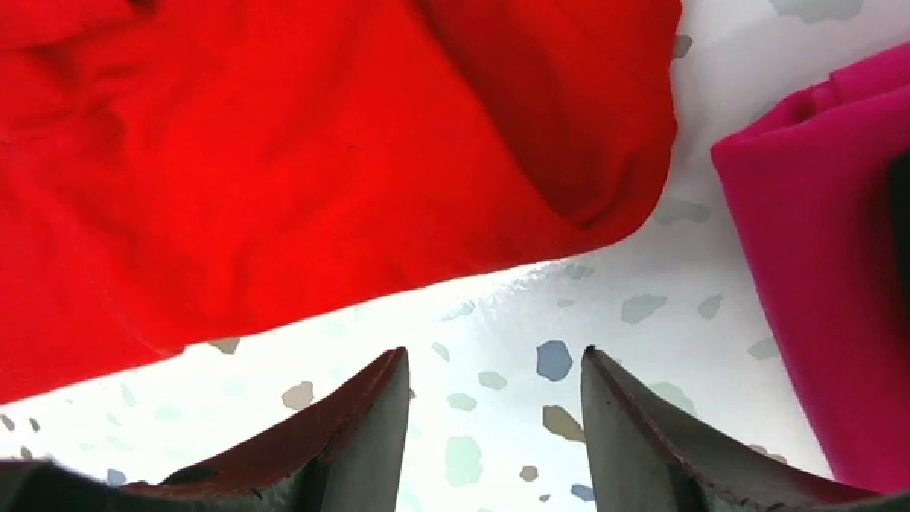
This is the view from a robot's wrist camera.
How far should the hand move laterally to line up with the red cloth located at (340,112)? A rough figure will do.
Answer:
Just about 4 cm left.
Approach-axis distance from fingertips to the red cloth located at (340,112), please. A rough figure will do.
Answer:
Looks like 6 cm.
